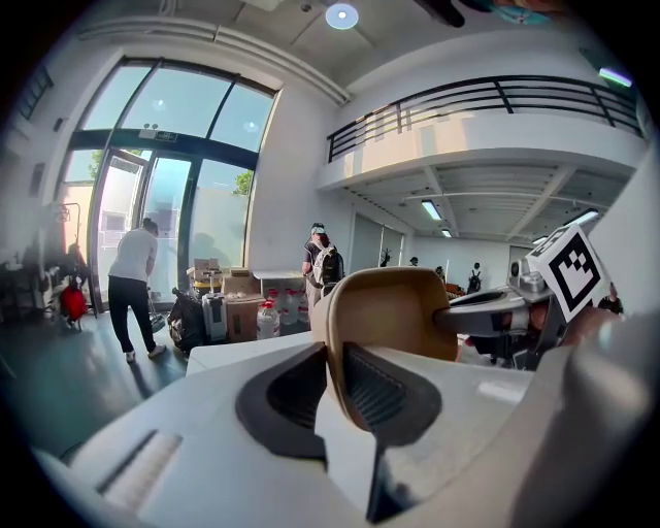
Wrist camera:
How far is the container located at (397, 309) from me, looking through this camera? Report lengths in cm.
That's 15.2 cm.
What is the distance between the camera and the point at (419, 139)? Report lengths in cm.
Somewhere near 137.2 cm.
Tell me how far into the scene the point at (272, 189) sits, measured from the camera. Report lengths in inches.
That's 90.3 in.
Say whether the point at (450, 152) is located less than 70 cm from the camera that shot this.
No
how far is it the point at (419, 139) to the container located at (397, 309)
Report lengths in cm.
Roughly 216.6 cm in a straight line.
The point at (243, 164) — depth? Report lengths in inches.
About 82.0 in.
